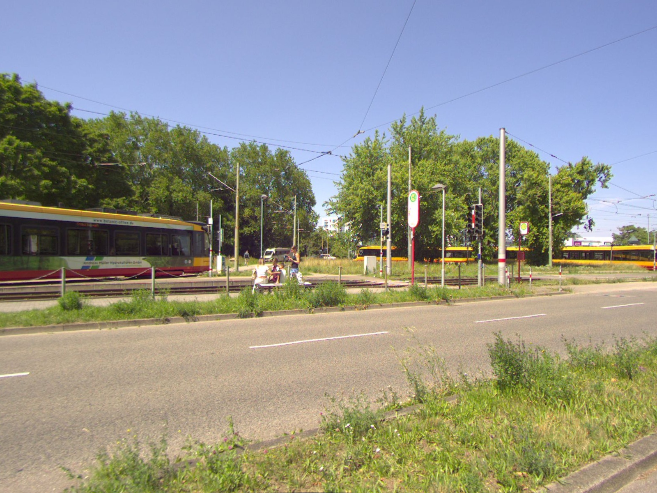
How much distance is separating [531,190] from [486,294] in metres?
39.5

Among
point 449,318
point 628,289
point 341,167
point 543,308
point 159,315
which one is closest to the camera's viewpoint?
point 159,315

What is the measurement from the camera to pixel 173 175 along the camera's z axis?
64886 millimetres

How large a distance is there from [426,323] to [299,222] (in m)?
71.4

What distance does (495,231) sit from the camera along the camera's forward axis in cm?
6524

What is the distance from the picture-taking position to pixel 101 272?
19380mm

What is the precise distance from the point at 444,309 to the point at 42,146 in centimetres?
3686

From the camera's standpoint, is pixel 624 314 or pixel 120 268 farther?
pixel 120 268

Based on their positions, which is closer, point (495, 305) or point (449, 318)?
point (449, 318)

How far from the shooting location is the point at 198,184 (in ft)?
249

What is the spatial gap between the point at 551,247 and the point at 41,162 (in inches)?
2186

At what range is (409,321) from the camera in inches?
376

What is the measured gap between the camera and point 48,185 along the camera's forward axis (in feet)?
109

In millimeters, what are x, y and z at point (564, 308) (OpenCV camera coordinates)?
(6982, 1779, 12273)

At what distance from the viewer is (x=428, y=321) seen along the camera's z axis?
9610 mm

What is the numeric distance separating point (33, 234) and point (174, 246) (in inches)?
276

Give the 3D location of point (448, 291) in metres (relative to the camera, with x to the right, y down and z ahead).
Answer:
(4.37, 1.59, 14.93)

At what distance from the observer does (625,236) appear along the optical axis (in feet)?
233

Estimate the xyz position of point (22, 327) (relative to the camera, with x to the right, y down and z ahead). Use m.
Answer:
(-6.07, 1.54, 7.77)

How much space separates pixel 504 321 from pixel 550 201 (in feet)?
155

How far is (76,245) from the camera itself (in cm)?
2056

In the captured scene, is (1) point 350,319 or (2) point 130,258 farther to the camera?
(2) point 130,258

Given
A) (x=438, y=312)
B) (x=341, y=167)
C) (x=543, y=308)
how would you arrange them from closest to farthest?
(x=438, y=312) → (x=543, y=308) → (x=341, y=167)
